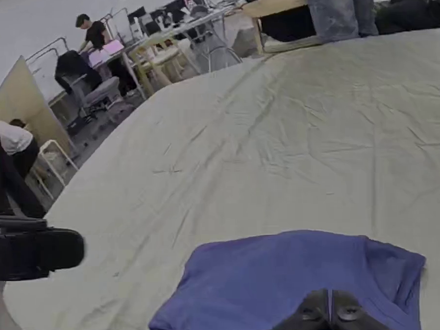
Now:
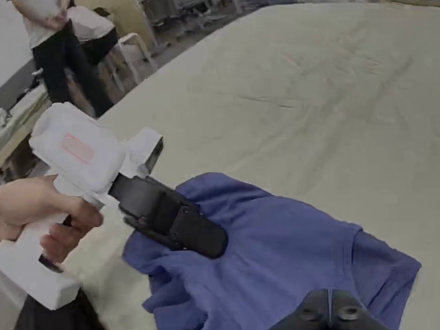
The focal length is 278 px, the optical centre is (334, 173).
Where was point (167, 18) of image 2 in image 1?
[78, 119]
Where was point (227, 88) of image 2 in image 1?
[136, 168]
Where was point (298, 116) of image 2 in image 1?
[189, 174]
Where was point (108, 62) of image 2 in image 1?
[33, 173]
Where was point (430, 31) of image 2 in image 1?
[291, 72]
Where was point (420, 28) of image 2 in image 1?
[282, 72]
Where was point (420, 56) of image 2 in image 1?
[280, 97]
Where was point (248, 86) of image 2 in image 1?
[152, 162]
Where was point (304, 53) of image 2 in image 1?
[191, 123]
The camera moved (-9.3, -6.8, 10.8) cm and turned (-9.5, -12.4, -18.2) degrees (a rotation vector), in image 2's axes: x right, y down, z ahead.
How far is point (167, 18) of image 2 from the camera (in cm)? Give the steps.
Match in image 1: (78, 119)
Lens distortion: too large to triangulate
Depth ≈ 361.0 cm
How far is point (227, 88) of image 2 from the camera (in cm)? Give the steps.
Match in image 1: (136, 168)
Lens distortion: too large to triangulate
Depth ≈ 55.8 cm
